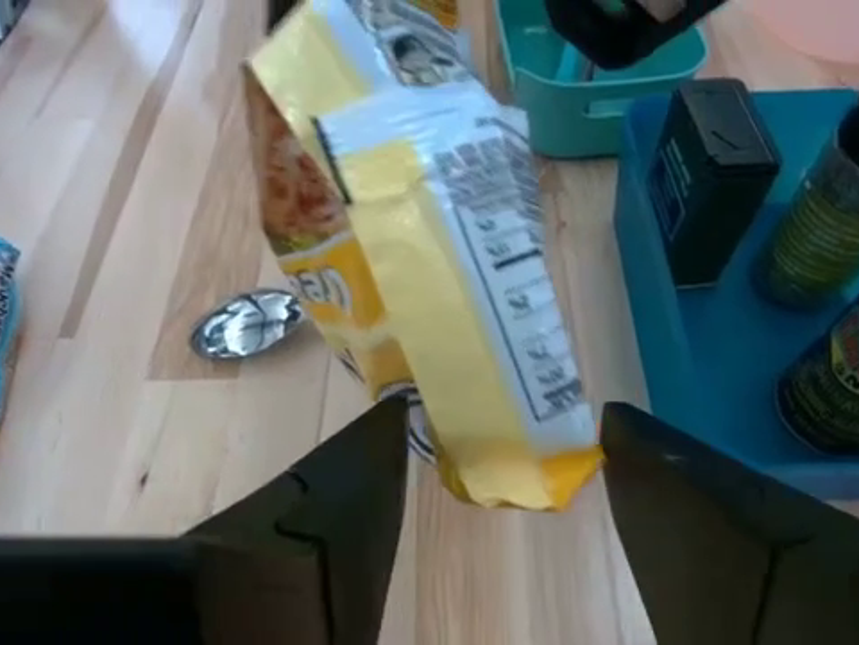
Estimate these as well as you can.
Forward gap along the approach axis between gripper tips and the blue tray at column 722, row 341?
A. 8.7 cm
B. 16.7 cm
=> B. 16.7 cm
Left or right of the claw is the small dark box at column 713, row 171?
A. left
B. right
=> B. right
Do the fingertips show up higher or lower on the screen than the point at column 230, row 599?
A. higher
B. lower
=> A. higher
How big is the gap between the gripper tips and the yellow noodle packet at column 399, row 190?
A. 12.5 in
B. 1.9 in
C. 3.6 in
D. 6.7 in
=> B. 1.9 in
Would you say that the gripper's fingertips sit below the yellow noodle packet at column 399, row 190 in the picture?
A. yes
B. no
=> A. yes
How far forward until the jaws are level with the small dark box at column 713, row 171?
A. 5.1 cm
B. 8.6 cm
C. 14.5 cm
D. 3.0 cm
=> C. 14.5 cm
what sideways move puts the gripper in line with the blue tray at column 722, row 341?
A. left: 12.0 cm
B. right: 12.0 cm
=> B. right: 12.0 cm
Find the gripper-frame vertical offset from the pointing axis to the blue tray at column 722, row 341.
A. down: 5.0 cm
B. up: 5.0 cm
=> A. down: 5.0 cm
